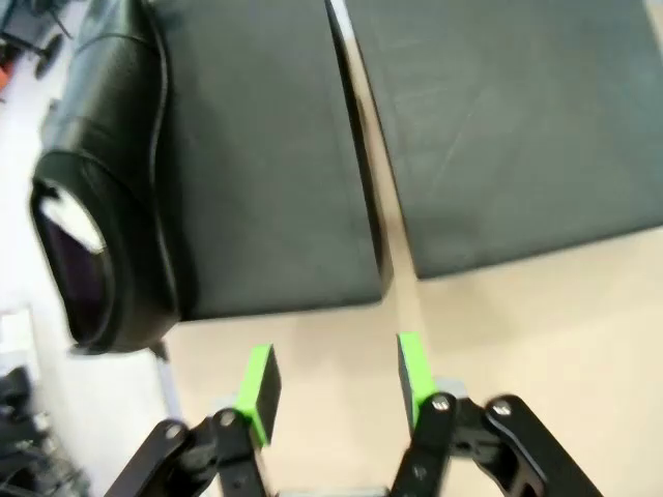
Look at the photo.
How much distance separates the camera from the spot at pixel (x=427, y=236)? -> 218 mm.
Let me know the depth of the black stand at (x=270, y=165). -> 224 mm.
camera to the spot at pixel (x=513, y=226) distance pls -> 206 mm.
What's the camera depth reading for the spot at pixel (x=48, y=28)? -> 1792 mm.
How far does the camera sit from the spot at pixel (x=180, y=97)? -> 226 mm.
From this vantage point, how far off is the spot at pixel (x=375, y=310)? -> 292 mm.
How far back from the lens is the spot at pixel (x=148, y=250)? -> 201 mm.
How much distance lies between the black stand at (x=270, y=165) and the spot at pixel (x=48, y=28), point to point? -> 3039 mm.
